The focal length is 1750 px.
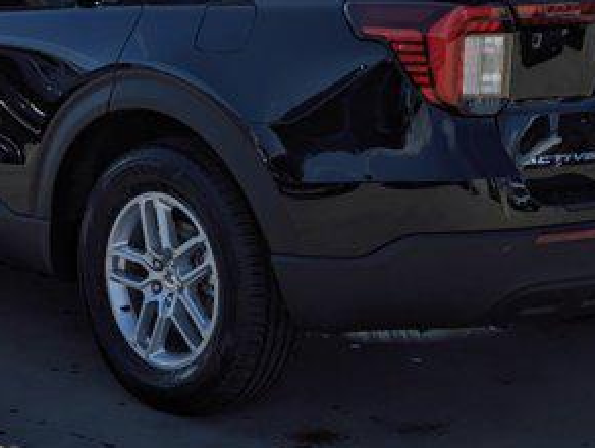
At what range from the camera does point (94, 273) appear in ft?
16.4

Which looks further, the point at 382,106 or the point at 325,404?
the point at 325,404

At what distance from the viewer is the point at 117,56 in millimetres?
4787

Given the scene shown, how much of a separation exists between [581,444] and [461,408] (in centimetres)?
43

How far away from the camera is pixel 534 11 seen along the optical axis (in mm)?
4216

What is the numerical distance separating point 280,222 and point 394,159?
36 cm

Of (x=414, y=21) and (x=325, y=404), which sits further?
(x=325, y=404)

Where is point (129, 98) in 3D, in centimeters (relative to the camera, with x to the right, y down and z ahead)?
(-46, -34, 474)

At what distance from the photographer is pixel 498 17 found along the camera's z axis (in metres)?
4.17

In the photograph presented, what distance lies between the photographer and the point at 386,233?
4273 mm

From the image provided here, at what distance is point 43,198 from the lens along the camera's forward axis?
16.8 feet

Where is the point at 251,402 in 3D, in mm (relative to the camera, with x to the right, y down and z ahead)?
(-125, 487, 4783)

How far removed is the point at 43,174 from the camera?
5.08m

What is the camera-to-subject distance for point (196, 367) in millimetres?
4743

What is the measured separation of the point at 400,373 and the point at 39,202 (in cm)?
122

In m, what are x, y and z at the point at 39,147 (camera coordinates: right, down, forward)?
(-0.75, -0.22, 5.07)

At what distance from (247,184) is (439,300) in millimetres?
579

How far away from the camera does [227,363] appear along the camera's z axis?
4.65 meters

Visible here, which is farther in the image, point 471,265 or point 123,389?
point 123,389

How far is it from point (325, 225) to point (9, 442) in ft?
3.49

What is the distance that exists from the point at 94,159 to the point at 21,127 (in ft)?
0.82
